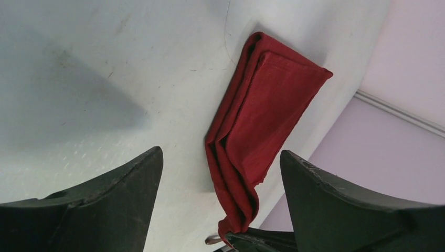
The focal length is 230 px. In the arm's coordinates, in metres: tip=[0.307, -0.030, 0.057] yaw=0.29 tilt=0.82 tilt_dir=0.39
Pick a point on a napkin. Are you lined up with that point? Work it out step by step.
Napkin: pixel (263, 116)
Spot straight below the gripper: (174, 119)
Gap right in the picture ≈ 0.109 m
Gap up in the picture ≈ -0.065 m
Picture right, in the arm's axes = (cos(yaw), sin(yaw)) = (cos(0.29), sin(0.29)) = (0.958, 0.286)
Picture up, in the arm's axes = (-sin(yaw), cos(yaw)) = (-0.286, 0.958)
Move = gap right × picture right + gap up × picture up = 0.109 × (0.958, 0.286) + (-0.065) × (-0.286, 0.958) = (0.123, -0.031) m
Goal = tip + move = (0.307, -0.030) + (0.123, -0.031) = (0.430, -0.061) m
Distance to move = √(0.123² + (-0.031)²) = 0.127 m
Lined up (within 0.02 m)? 0.127 ≥ 0.02, so no
